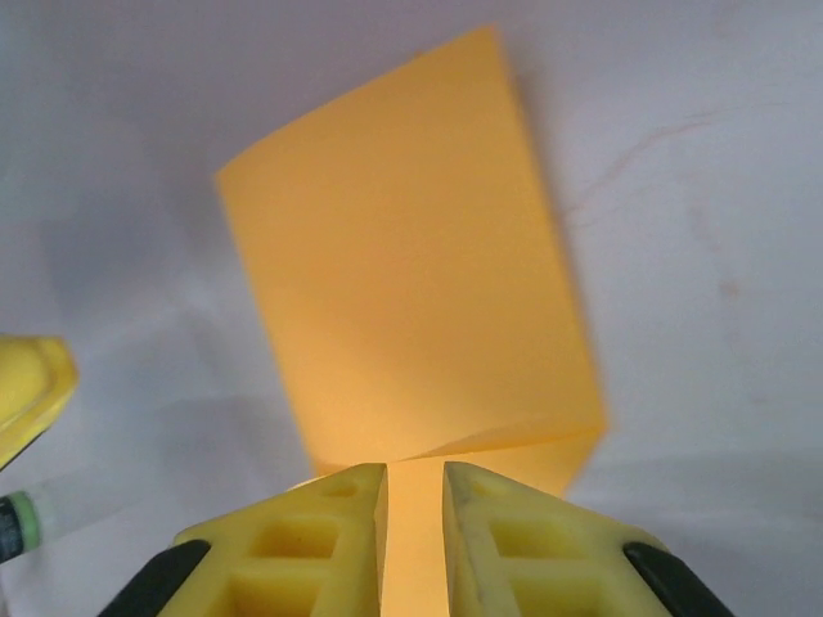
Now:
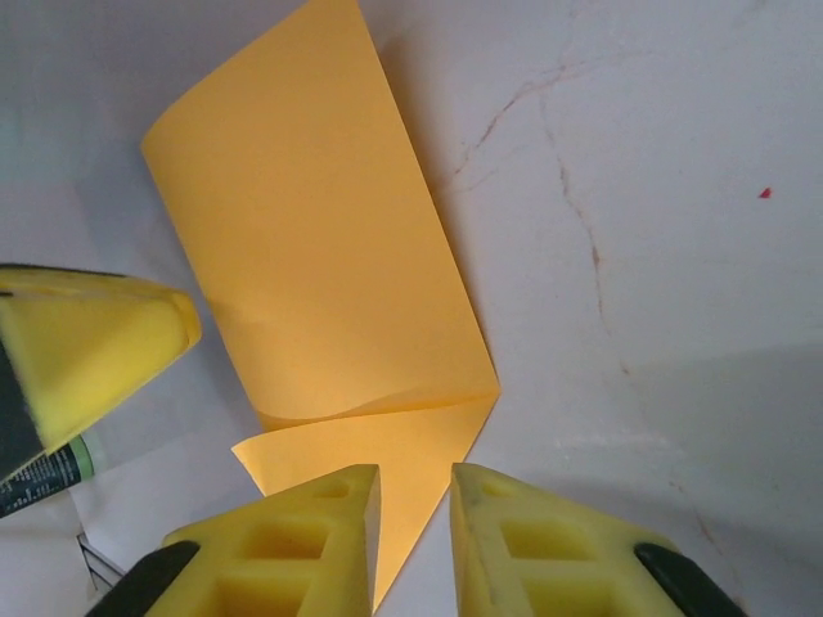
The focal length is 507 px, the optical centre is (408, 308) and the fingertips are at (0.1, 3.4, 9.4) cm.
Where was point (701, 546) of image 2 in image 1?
out of view
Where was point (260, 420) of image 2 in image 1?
[315, 469]
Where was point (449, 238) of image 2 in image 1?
[563, 270]
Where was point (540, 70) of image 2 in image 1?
[674, 115]
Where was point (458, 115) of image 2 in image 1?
[581, 155]
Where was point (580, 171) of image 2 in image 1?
[717, 208]
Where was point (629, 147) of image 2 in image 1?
[774, 185]
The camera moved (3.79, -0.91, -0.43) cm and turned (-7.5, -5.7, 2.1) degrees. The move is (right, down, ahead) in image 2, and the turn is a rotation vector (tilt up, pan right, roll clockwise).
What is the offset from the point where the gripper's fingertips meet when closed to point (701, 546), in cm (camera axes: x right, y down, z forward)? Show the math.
In image 1: out of view, so can't triangulate
Depth ~ 9.8 cm
Right of the camera = (x - centre x) * depth / focal length = (701 - 408) * 9.8 / 507 = 5.7 cm
Down from the camera = (y - centre y) * depth / focal length = (546 - 308) * 9.8 / 507 = 4.6 cm
Offset = (right, down, depth) - fingertips = (5.7, 4.6, 9.8) - (0.1, 3.4, 9.4) = (5.6, 1.2, 0.4) cm
Is that point where the fingertips would close? no
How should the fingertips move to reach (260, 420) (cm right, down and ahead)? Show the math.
In image 1: (315, 469)
Lens distortion: small
Without the rotation = (315, 469) rotated by (7.5, 5.7, -2.1) degrees = (373, 399)
Disparity in x = 373 - 260 = 113 px
Pixels from centre = 373 - 408 = -35 px
Depth = (focal length * move right - pixels from centre * move ahead) / disparity = (507 * 3.79 - (-35) * (-0.43)) / 113 = (1921.53 - 15.05) / 113 = 1906.48 / 113 = 16.9 cm
Right of the camera = (x - centre x) * depth / focal length = (260 - 408) * 16.9 / 507 = -4.9 cm
Down from the camera = (y - centre y) * depth / focal length = (420 - 308) * 16.9 / 507 = 3.7 cm
Offset = (right, down, depth) - fingertips = (-4.9, 3.7, 16.9) - (0.1, 3.4, 9.4) = (-5.0, 0.3, 7.5) cm
Is that point where the fingertips would close? no
